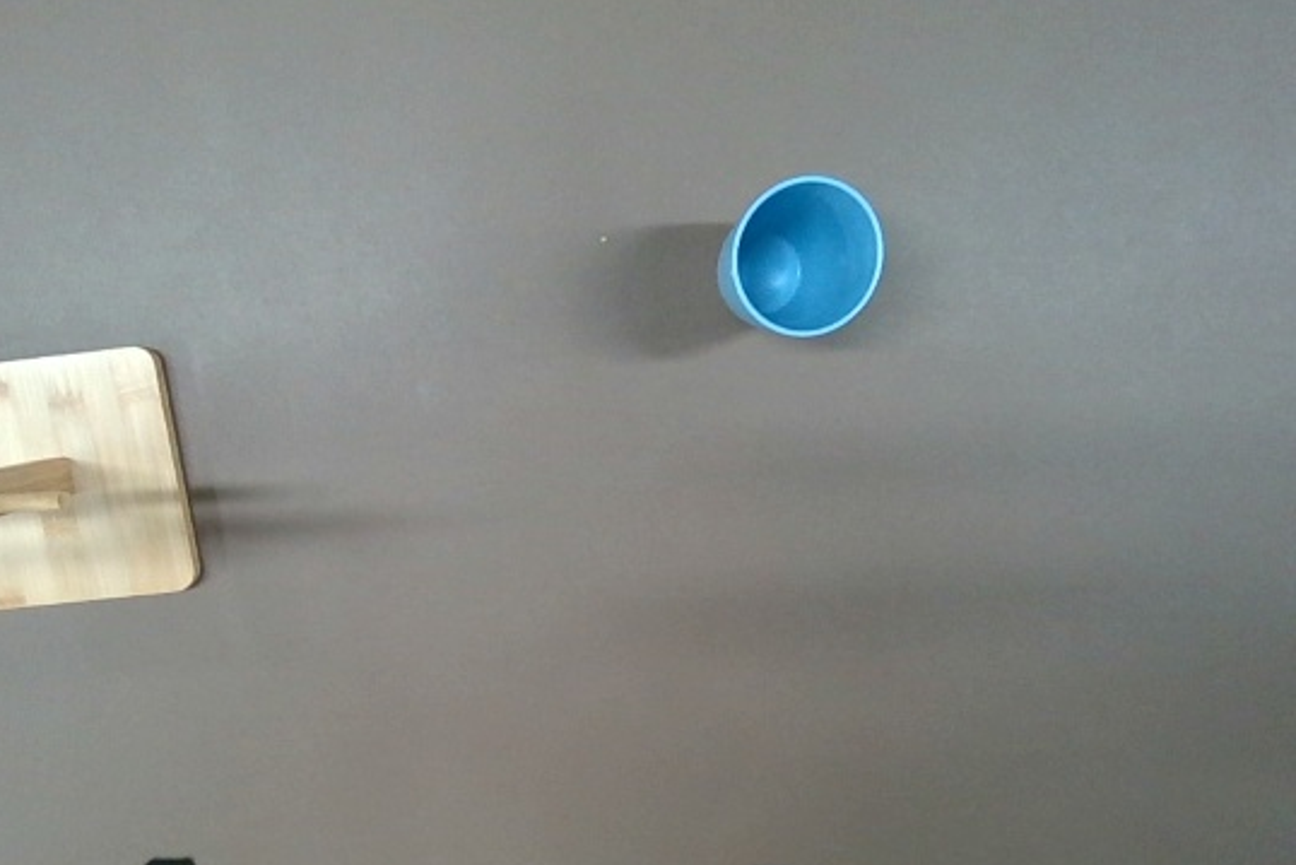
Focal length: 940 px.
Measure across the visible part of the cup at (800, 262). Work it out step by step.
Real size ≈ 8.7 cm
Edge pixels: (800, 177), (800, 336)
Size in pixels = 336 - 177 = 159 px
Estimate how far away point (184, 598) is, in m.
0.634
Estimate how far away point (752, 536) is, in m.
0.619
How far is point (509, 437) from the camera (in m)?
0.607
